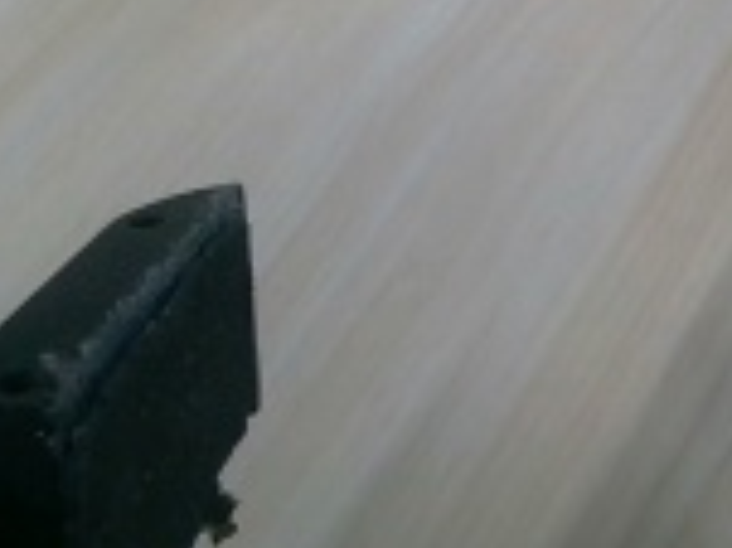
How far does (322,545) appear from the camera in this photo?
13.6 centimetres

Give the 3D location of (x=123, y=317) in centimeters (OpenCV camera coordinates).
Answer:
(-1.7, 0.3, 7.9)

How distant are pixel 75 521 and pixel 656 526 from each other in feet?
0.281

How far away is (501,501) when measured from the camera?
13.7 centimetres

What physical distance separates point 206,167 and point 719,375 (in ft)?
0.259

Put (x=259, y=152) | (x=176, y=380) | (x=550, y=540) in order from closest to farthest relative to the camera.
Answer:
(x=176, y=380), (x=550, y=540), (x=259, y=152)

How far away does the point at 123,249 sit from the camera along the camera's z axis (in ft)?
0.289

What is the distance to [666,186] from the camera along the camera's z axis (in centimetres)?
15.3

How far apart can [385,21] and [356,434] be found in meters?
0.065

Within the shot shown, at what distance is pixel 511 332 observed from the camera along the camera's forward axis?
146 millimetres

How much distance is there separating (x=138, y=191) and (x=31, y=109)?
21mm

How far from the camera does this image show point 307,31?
0.165 m

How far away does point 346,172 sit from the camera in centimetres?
15.6

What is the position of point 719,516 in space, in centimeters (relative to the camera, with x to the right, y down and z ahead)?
(4.6, 3.2, 13.5)

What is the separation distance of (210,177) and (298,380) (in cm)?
3.3

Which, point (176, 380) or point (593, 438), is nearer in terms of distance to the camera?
point (176, 380)

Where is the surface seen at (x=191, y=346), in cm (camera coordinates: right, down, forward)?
(-1.3, 0.6, 8.7)

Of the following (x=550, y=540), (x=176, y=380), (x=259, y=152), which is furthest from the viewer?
(x=259, y=152)

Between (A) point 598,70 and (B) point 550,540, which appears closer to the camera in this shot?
(B) point 550,540

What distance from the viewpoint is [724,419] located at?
14.0 cm

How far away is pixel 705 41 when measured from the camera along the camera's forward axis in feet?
0.536

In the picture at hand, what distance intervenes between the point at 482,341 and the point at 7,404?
8.4 centimetres
